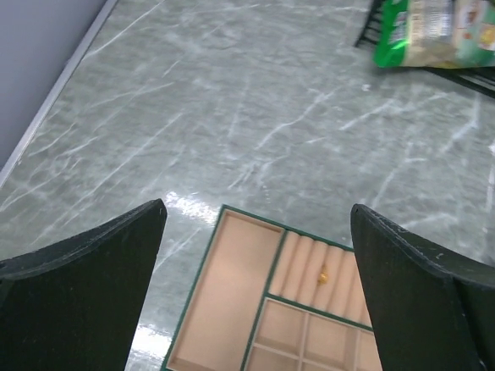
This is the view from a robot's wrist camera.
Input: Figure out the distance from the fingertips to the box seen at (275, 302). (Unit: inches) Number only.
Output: 8.3
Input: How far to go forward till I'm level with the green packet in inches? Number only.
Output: 10.2
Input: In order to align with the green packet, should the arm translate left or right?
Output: right
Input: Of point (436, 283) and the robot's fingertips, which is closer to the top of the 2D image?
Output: the robot's fingertips
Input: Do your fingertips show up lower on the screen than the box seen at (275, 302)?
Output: no
